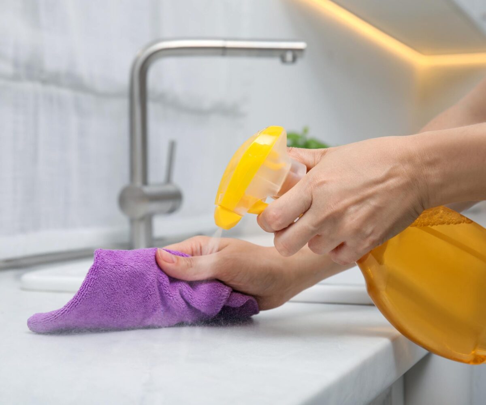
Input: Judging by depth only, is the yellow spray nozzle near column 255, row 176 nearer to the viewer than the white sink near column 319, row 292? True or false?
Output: true
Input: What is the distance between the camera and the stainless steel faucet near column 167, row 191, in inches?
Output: ~45.4 in
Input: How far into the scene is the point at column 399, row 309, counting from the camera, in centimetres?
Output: ~72.7 cm
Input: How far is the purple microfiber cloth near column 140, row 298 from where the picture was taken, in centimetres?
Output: ~72.7 cm
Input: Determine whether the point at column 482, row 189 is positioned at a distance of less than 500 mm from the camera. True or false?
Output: false
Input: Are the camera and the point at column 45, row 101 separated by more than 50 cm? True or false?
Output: true
